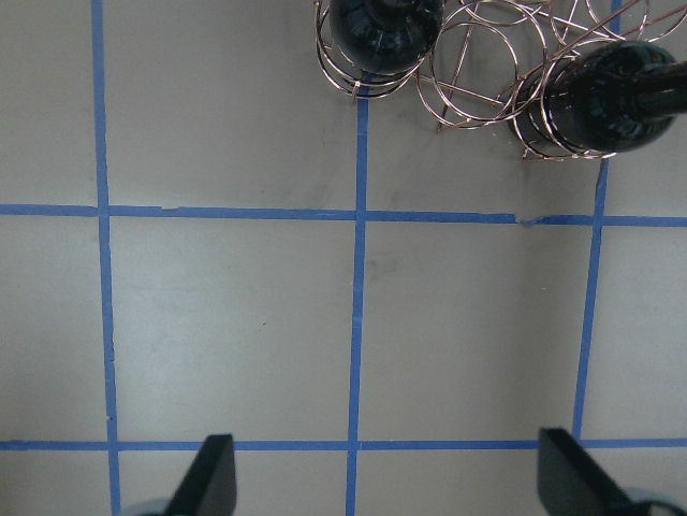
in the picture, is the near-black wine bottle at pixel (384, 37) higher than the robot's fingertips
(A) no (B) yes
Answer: B
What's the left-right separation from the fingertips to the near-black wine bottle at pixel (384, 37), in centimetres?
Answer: Right 1.0 centimetres.
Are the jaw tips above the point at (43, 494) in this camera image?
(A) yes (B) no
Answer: A
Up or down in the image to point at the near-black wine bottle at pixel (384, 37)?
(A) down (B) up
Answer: B
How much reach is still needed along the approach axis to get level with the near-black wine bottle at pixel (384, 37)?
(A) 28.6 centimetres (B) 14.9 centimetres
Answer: B
